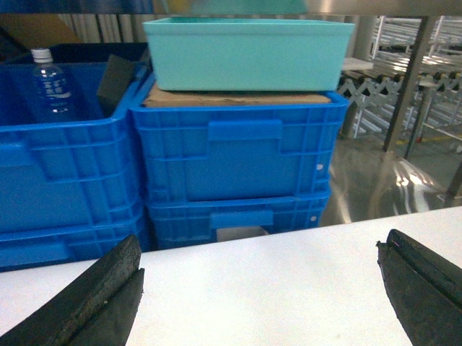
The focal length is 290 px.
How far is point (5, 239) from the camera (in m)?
0.39
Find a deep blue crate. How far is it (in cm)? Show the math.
Location: (236, 151)
Edges: (144, 157), (334, 142)
Size in pixels = sqrt((334 - 144)^2 + (157 - 142)^2) = 191 px
Real size ≈ 29.2 cm
Distance = focal length * real size / size in pixels = 290 * 29.2 / 191 = 44.3 cm
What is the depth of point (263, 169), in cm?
45.9
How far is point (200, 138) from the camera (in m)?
0.42
